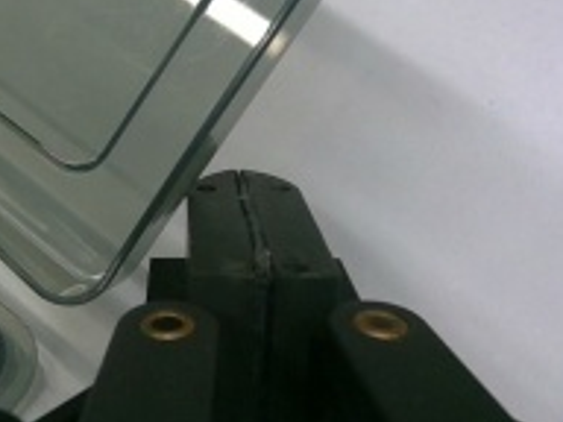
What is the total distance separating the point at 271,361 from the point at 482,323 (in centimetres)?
6.7

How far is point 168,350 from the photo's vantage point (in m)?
0.067

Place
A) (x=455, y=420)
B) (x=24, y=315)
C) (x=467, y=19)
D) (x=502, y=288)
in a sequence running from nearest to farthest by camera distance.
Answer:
(x=455, y=420) < (x=24, y=315) < (x=502, y=288) < (x=467, y=19)

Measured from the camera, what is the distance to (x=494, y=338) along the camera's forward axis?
0.132m

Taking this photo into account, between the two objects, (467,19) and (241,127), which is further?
(467,19)

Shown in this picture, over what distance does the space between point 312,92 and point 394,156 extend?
0.023 metres

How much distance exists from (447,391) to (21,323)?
0.262 ft

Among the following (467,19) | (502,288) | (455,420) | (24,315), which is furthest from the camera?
(467,19)

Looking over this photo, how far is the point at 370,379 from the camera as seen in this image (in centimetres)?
6.5

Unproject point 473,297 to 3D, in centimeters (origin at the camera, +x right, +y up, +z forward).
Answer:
(3.7, -1.7, 13.4)

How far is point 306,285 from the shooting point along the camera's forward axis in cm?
7.8

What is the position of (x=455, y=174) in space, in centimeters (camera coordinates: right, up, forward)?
(3.6, 0.8, 14.3)

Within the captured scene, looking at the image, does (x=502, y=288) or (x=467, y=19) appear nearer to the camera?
(x=502, y=288)

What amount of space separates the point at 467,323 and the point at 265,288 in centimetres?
6.7

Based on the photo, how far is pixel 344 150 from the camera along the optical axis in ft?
0.461

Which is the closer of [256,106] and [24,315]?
[24,315]

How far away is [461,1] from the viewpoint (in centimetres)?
15.9

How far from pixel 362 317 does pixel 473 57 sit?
0.324 feet

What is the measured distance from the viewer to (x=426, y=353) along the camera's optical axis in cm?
7.0

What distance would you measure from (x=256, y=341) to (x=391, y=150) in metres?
0.075

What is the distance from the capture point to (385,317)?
76 mm

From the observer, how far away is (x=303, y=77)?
0.475 feet

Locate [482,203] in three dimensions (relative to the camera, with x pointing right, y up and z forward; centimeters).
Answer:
(4.1, 0.2, 14.2)
